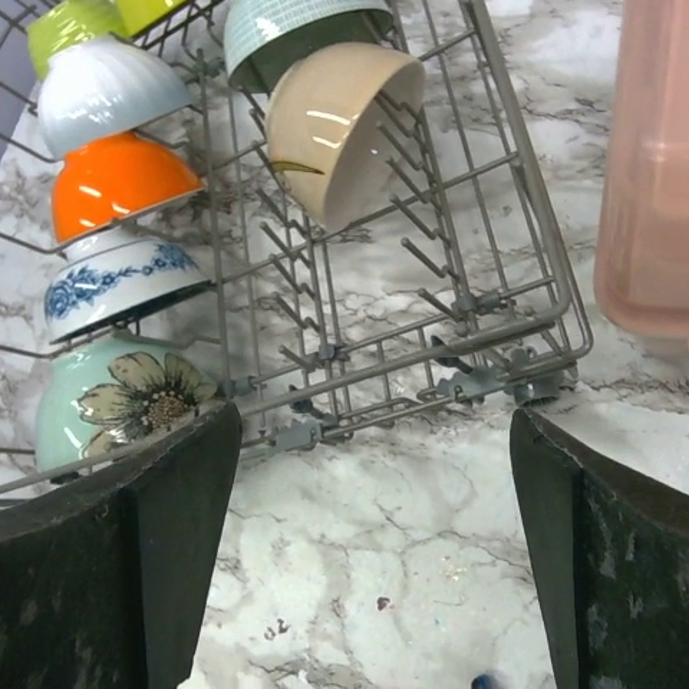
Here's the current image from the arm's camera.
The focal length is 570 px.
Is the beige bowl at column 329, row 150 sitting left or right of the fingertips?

Left.

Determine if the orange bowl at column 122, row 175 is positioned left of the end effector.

Yes.

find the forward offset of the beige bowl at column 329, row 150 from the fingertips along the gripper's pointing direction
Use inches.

About 7.7 in.

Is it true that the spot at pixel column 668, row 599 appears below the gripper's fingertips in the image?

Yes.

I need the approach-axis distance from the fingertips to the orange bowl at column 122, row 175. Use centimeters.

About 26.6 cm.

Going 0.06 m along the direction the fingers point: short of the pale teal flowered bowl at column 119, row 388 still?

Yes.

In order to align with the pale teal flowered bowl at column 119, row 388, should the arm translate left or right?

Left.

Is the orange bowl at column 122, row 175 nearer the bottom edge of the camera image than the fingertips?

No.

